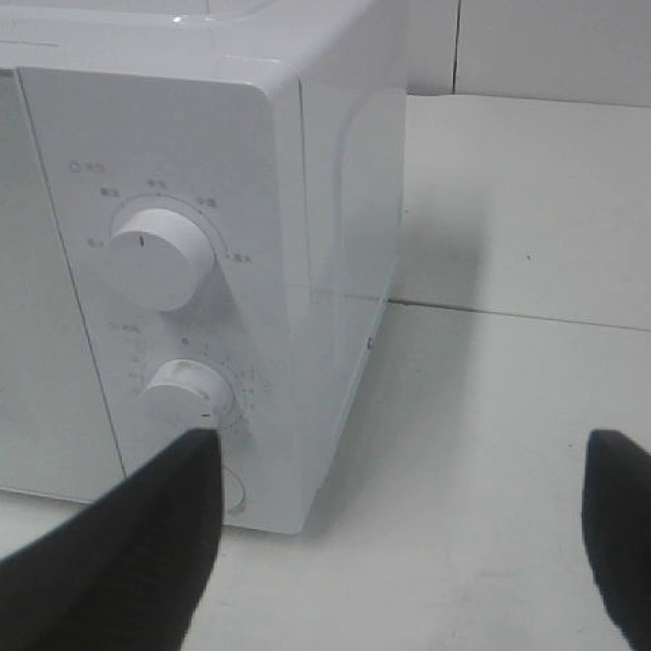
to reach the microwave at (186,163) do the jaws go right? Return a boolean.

false

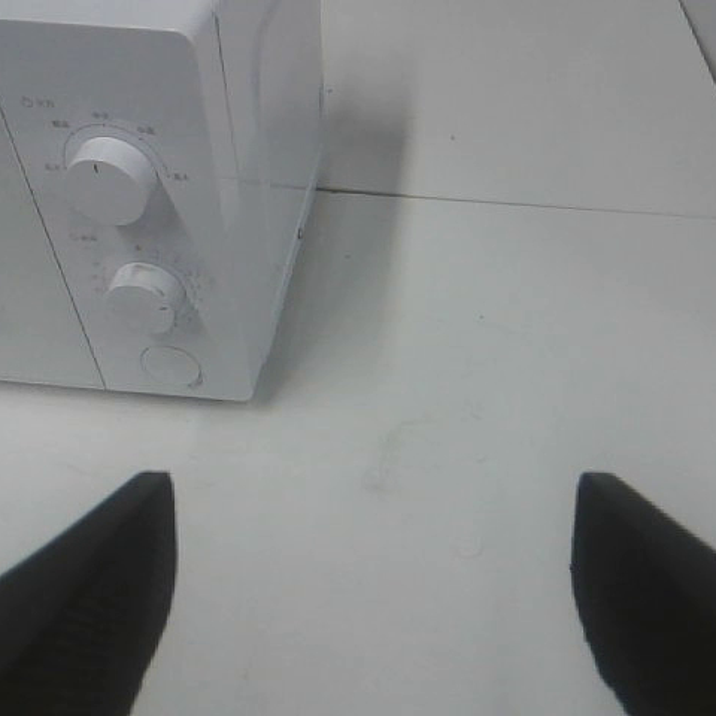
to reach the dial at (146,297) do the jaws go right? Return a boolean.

false

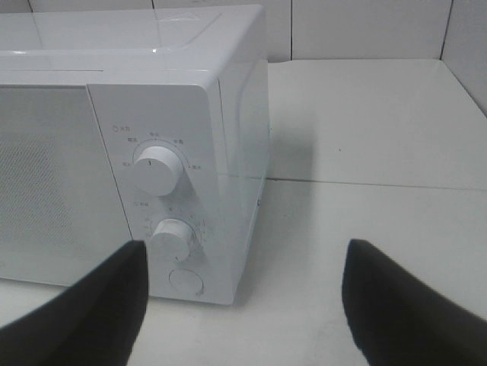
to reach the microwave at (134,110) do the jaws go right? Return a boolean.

false

